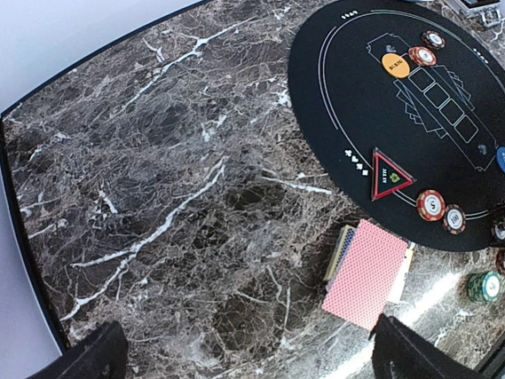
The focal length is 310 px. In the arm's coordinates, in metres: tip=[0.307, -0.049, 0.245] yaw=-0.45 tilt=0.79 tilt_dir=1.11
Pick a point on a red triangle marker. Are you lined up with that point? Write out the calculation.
Red triangle marker: at (390, 176)
Spot straight below the gripper: (245, 307)
Gap right in the picture ≈ 0.184 m
Gap up in the picture ≈ 0.148 m
Picture right, in the arm's axes = (cos(yaw), sin(yaw)) = (cos(-0.45), sin(-0.45)) = (0.900, -0.435)
Picture up, in the arm's axes = (-sin(yaw), cos(yaw)) = (0.435, 0.900)
Move = gap right × picture right + gap up × picture up = 0.184 × (0.900, -0.435) + 0.148 × (0.435, 0.900) = (0.230, 0.053) m
New position = tip + move = (0.307, -0.049) + (0.230, 0.053) = (0.537, 0.004) m
Length of the move = √(0.230² + 0.053²) = 0.236 m
Lined up (within 0.02 m)? 0.236 ≥ 0.02, so no
